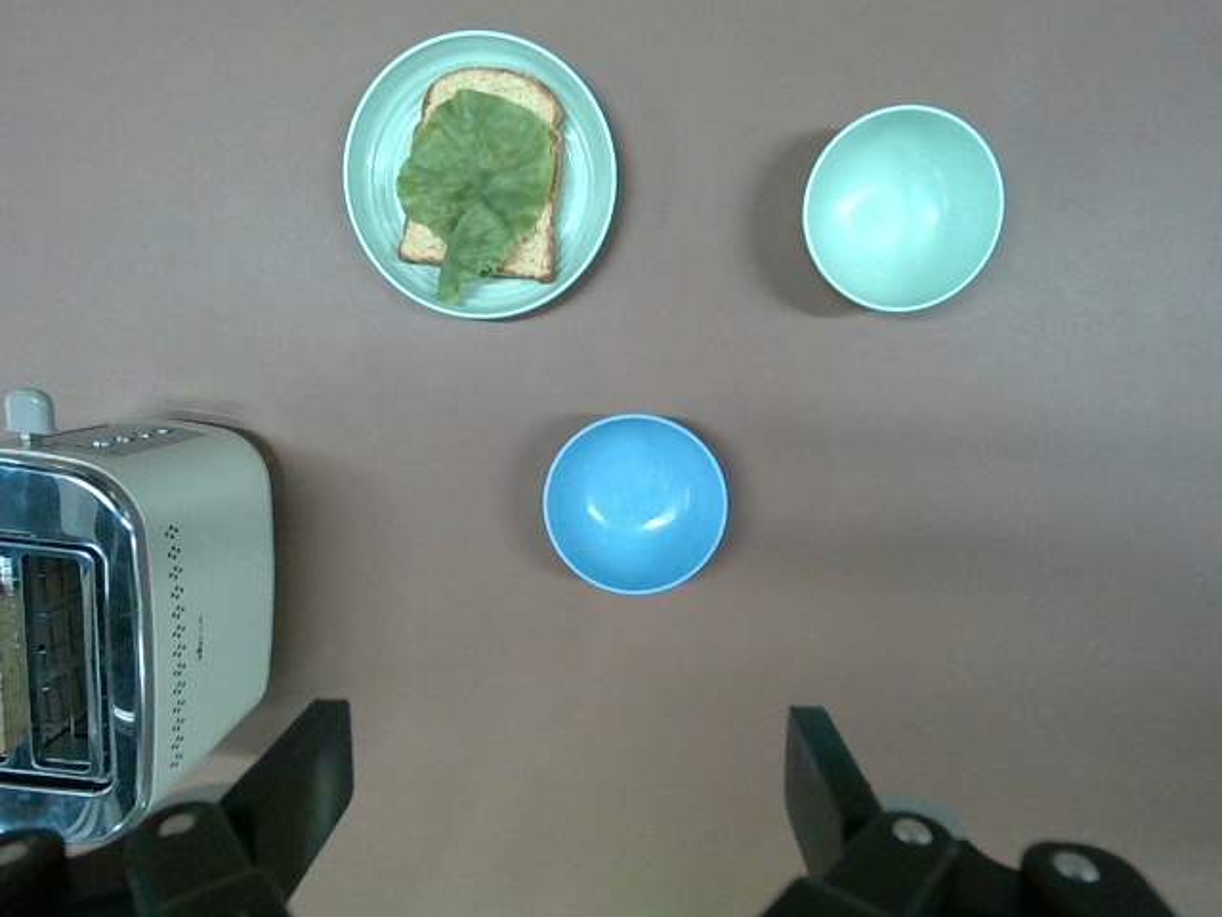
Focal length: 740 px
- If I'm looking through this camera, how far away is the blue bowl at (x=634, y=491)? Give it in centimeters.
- 59 cm
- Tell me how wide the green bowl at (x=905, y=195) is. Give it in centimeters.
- 13 cm
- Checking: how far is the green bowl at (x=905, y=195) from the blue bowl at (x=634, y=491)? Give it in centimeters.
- 30 cm
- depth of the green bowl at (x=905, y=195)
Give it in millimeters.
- 534 mm
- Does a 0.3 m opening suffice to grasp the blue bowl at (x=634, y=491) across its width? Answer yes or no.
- yes
